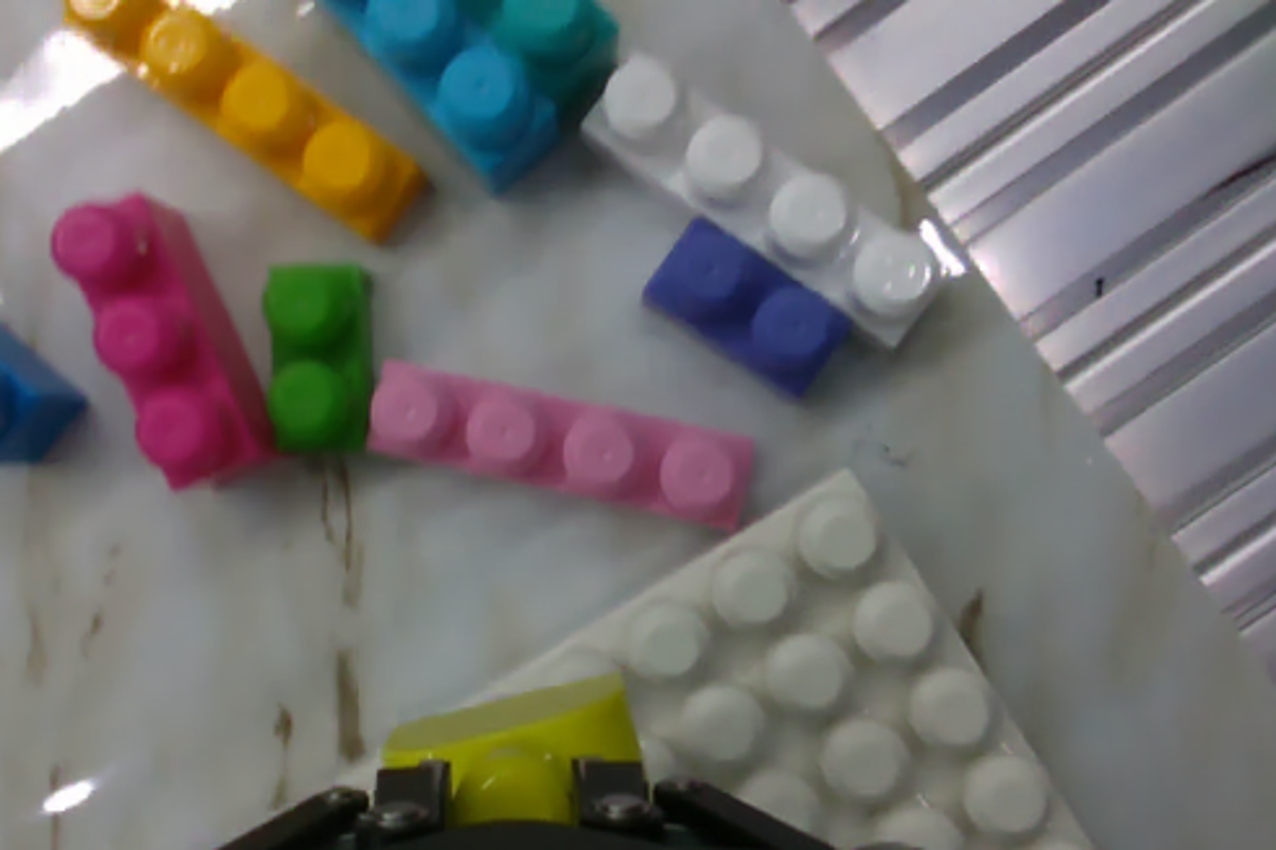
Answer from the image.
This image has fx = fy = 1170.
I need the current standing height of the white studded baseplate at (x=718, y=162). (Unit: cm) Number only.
4.0

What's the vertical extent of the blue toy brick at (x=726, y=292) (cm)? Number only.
4.0

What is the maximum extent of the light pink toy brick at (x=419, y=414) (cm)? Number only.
12.1

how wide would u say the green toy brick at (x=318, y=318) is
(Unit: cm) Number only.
3.2

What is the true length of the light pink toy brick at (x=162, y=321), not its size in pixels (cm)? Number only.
9.1

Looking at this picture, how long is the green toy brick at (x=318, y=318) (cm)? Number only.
5.9

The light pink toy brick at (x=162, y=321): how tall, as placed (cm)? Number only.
5.7

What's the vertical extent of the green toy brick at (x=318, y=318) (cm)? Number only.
3.9

